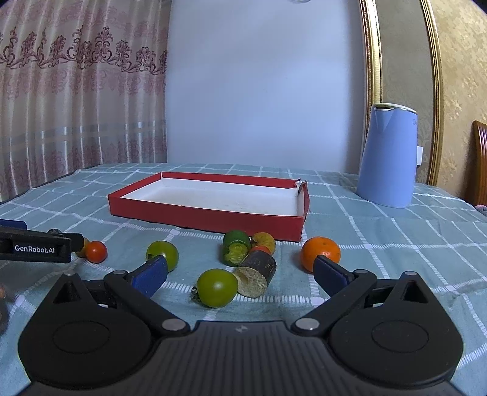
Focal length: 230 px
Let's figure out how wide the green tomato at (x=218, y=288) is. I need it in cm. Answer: 3.2
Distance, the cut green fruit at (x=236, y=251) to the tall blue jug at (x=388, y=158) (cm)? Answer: 38.8
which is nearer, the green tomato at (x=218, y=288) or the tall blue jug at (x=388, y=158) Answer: green tomato
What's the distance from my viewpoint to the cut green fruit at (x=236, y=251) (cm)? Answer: 23.4
